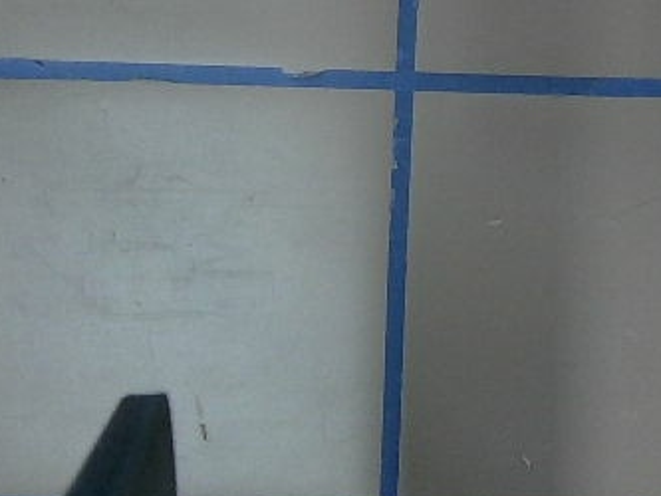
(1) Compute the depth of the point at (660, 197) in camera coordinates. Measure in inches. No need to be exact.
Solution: 19in.
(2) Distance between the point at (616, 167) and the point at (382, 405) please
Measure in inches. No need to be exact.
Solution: Estimated: 7in.
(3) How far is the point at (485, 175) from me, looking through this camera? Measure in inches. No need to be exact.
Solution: The point at (485, 175) sits about 19in away.
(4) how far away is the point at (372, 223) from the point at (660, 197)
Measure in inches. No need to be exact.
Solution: Estimated: 6in.
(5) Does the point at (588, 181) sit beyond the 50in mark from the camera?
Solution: No.
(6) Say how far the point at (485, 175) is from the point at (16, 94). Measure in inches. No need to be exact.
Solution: approx 10in
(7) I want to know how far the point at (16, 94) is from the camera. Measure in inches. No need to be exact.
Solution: Its depth is about 19in.
